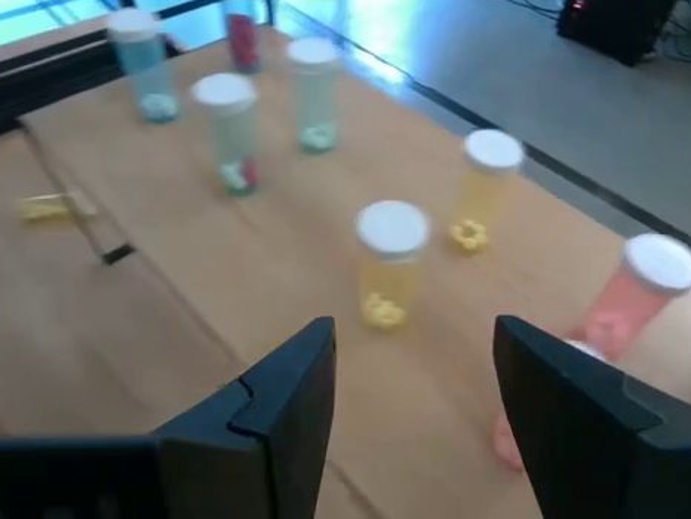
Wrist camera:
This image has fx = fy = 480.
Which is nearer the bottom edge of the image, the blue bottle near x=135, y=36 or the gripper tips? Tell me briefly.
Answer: The gripper tips are nearer the bottom of the image than the blue bottle near x=135, y=36.
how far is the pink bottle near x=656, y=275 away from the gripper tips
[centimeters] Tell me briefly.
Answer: approx 11.1 centimetres
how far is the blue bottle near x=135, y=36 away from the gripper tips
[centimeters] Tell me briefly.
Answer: approx 25.1 centimetres
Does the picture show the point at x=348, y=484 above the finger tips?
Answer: No.
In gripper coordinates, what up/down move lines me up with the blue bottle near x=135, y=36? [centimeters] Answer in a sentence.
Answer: You'd move 7.6 centimetres up.
